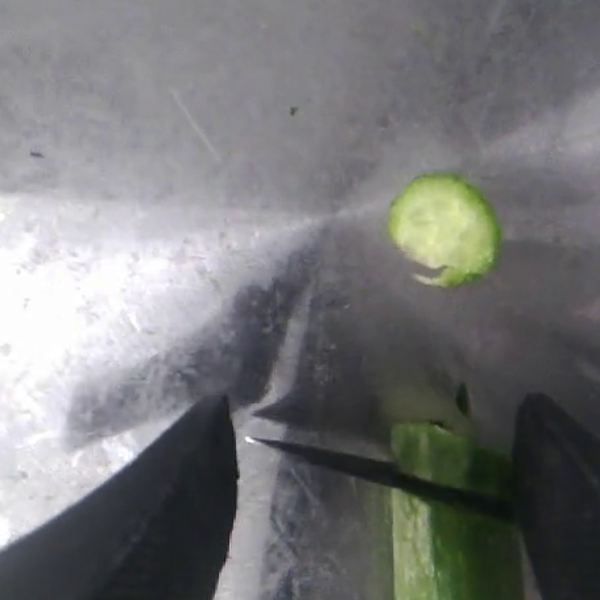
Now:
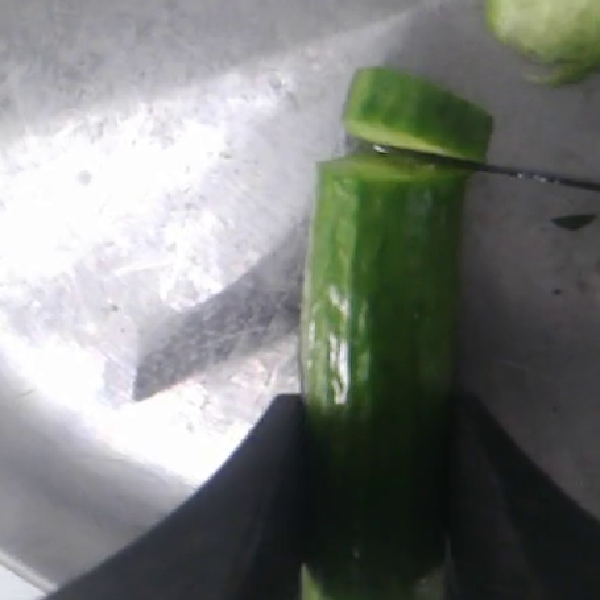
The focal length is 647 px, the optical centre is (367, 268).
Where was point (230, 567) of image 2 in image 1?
on the gripper
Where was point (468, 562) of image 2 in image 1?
on the gripper
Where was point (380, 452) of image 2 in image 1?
out of view
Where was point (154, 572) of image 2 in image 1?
on the gripper
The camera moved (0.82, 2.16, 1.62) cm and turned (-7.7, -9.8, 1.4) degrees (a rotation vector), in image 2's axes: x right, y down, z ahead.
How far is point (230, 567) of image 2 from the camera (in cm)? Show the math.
Same point in image 1: it moves with the camera, so can't triangulate
Depth ≈ 6.7 cm
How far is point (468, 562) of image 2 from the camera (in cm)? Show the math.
Same point in image 1: it moves with the camera, so can't triangulate
Depth ≈ 9.4 cm
